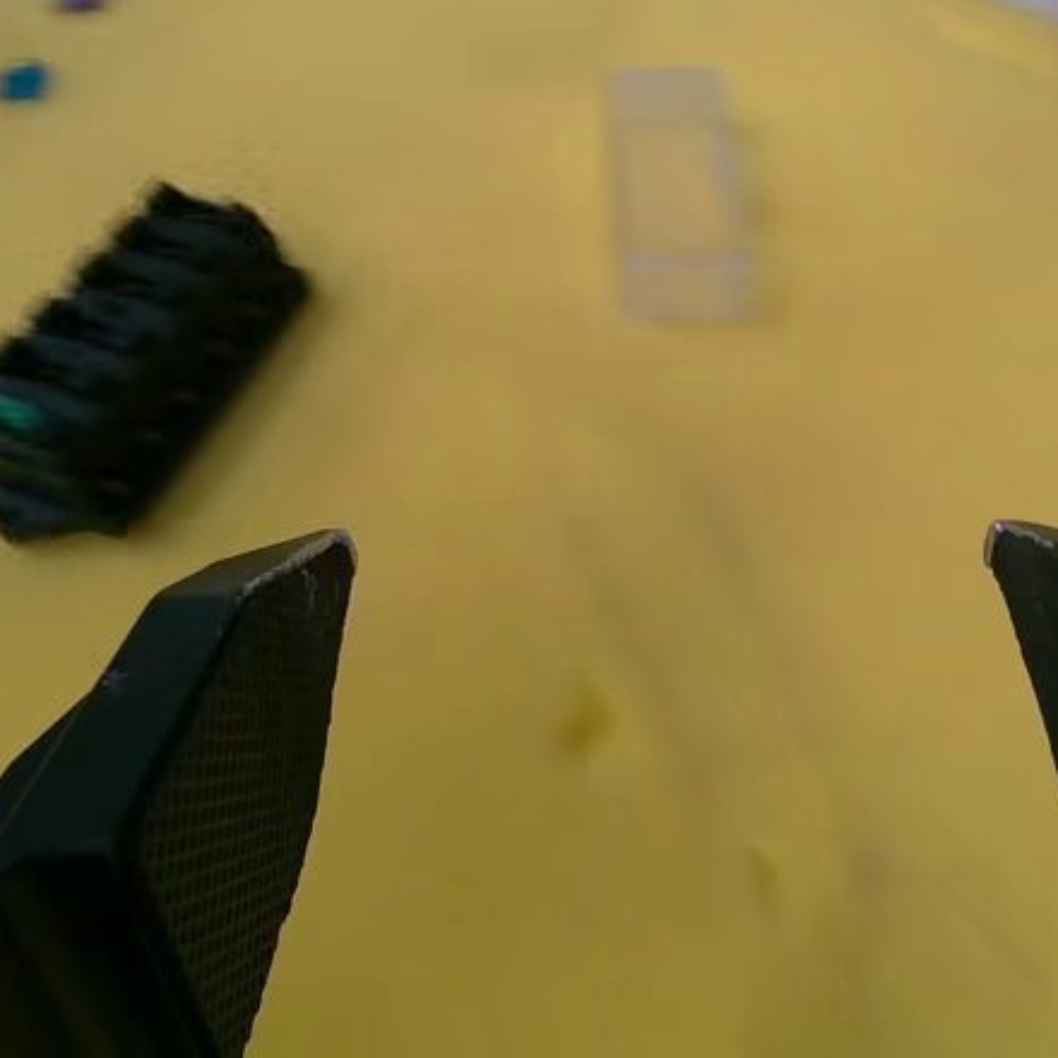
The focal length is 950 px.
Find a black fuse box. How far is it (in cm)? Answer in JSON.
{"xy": [90, 407], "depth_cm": 20.9}
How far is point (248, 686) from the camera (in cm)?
7.2
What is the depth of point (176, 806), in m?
0.061
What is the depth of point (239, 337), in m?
0.246
